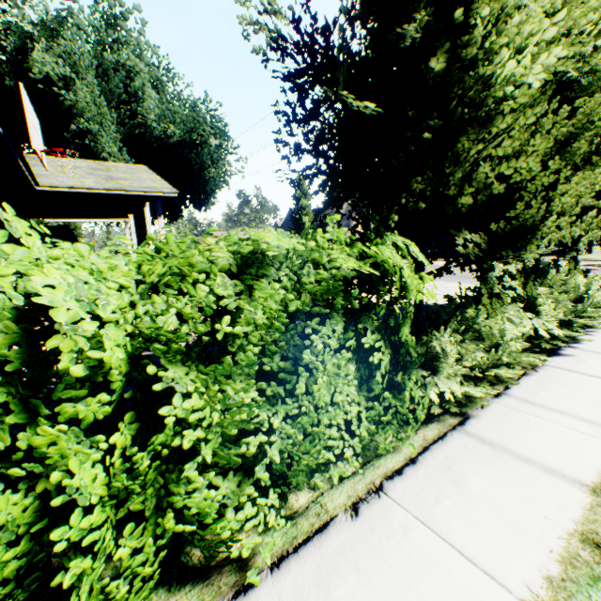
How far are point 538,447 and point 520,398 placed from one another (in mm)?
1048

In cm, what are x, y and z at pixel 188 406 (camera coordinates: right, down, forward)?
(-64, 60, 172)

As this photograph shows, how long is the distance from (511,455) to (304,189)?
60.7 metres

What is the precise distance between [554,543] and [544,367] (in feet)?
11.4

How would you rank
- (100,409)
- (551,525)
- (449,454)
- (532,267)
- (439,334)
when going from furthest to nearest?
(532,267) → (439,334) → (449,454) → (551,525) → (100,409)

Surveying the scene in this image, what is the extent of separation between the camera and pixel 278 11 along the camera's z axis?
9.48 ft

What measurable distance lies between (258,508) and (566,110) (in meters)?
5.16

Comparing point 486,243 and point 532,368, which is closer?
point 486,243

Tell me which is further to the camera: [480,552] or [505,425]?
[505,425]

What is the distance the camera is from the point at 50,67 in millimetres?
18625

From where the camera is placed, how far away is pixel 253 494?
2.01 meters

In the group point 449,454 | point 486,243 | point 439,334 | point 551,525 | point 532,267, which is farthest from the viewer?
point 532,267

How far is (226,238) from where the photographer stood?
168 centimetres

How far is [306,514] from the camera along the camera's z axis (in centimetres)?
240

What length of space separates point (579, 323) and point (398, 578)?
21.8ft

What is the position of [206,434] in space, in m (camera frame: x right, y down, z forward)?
(-0.58, 0.82, 1.83)

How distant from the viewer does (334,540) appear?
2186 millimetres

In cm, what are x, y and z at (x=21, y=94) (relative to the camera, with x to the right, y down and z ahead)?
(-1909, -1408, 2053)

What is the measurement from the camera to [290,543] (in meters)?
2.18

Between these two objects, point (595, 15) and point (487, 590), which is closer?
point (487, 590)

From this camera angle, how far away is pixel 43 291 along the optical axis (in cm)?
122

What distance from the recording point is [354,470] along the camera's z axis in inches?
117

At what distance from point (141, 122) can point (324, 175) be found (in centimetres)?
2645
